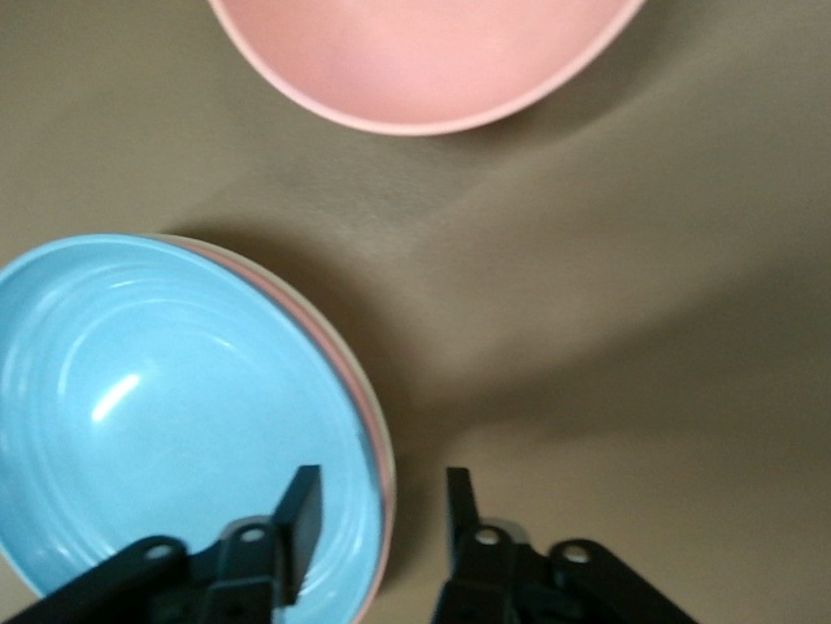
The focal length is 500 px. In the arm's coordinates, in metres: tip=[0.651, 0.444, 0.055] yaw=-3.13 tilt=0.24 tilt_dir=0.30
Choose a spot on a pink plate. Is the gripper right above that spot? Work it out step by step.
Pink plate: at (377, 65)
Where the gripper would land: (421, 430)
Gap right in the image ≈ -0.008 m
Gap up in the image ≈ 0.141 m
Image right, in the arm's axes = (cos(yaw), sin(yaw)) = (cos(-3.13), sin(-3.13)) = (-1.000, -0.012)
Image up, in the arm's axes = (-sin(yaw), cos(yaw)) = (0.012, -1.000)
Move = gap right × image right + gap up × image up = -0.008 × (-1.000, -0.012) + 0.141 × (0.012, -1.000) = (0.010, -0.141) m
New position = tip + move = (0.651, 0.444) + (0.010, -0.141) = (0.661, 0.303) m
Distance to move = √(0.010² + (-0.141)²) = 0.141 m
Lined up (within 0.02 m)? 0.141 ≥ 0.02, so no
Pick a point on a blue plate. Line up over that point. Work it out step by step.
Blue plate: at (169, 397)
Where the gripper would land: (421, 430)
Gap right in the image ≈ -0.114 m
Gap up in the image ≈ 0.012 m
Image right, in the arm's axes = (cos(yaw), sin(yaw)) = (cos(-3.13), sin(-3.13)) = (-1.000, -0.012)
Image up, in the arm's axes = (-sin(yaw), cos(yaw)) = (0.012, -1.000)
Move = gap right × image right + gap up × image up = -0.114 × (-1.000, -0.012) + 0.012 × (0.012, -1.000) = (0.114, -0.011) m
New position = tip + move = (0.651, 0.444) + (0.114, -0.011) = (0.765, 0.433) m
Distance to move = √(0.114² + (-0.011)²) = 0.115 m
Lined up to begin with (within 0.02 m)? 0.115 ≥ 0.02, so no
